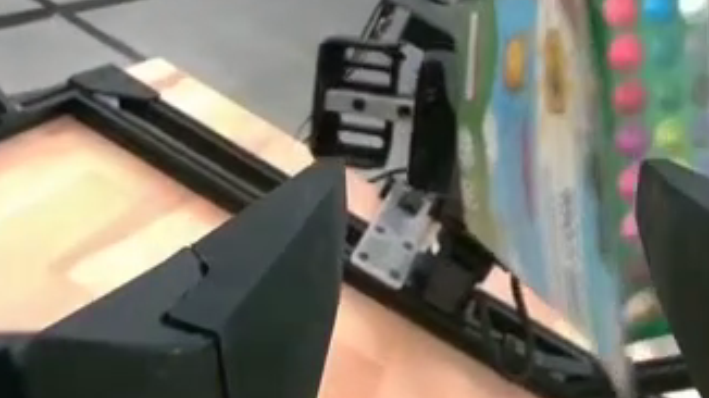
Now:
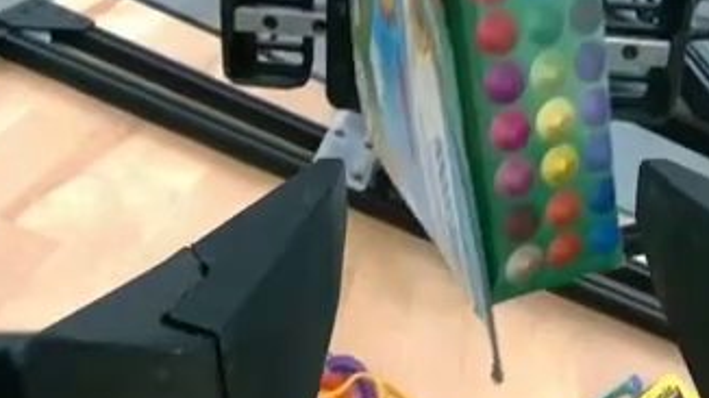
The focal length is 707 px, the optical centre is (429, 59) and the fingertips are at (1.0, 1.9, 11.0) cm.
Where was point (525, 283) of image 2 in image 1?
[640, 329]
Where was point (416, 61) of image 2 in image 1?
[546, 123]
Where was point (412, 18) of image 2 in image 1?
[546, 85]
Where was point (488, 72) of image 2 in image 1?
[620, 130]
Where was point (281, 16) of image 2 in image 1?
[369, 100]
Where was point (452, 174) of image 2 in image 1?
[582, 221]
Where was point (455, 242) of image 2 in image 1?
[575, 288]
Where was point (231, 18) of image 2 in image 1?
[322, 98]
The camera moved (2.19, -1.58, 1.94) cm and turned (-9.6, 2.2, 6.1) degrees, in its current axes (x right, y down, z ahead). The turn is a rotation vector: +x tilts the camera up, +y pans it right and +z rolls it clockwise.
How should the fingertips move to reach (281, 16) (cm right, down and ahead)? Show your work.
Same point in image 1: (369, 100)
Lens distortion: small
With the camera's turn undone = (369, 100) rotated by (9.6, -2.2, -6.1) degrees = (340, -11)
Parallax in x = 340 − 281 = 59 px
Pixels from centre = 340 − 429 = -89 px
Depth = (focal length × move right − pixels from centre × move ahead) / parallax = (707 × 2.19 − (-89) × 1.94) / 59 = (1548.33 − (-172.66)) / 59 = 1720.99 / 59 = 29.2 cm
Right of the camera = (x − centre x) × depth / focal length = (281 − 429) × 29.2 / 707 = -6.1 cm
Down from the camera = (y − centre y) × depth / focal length = (16 − 59) × 29.2 / 707 = -1.8 cm
Offset = (right, down, depth) − fingertips = (-6.1, -1.8, 29.2) − (1.0, 1.9, 11.0) = (-7.1, -3.7, 18.2) cm
Between the fingers? no
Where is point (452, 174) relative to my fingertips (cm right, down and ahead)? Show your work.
Same point in image 1: (582, 221)
Lens distortion: small
With the camera's turn undone = (582, 221) rotated by (9.6, -2.2, -6.1) degrees = (560, 84)
Parallax in x = 560 − 452 = 108 px
Pixels from centre = 560 − 429 = 131 px
Depth = (focal length × move right − pixels from centre × move ahead) / parallax = (707 × 2.19 − 131 × 1.94) / 108 = (1548.33 − 254.14) / 108 = 1294.19 / 108 = 12.0 cm
Right of the camera = (x − centre x) × depth / focal length = (452 − 429) × 12.0 / 707 = 0.4 cm
Down from the camera = (y − centre y) × depth / focal length = (174 − 59) × 12.0 / 707 = 2.0 cm
Offset = (right, down, depth) − fingertips = (0.4, 2.0, 12.0) − (1.0, 1.9, 11.0) = (-0.6, 0.1, 1.0) cm
Between the fingers? maybe
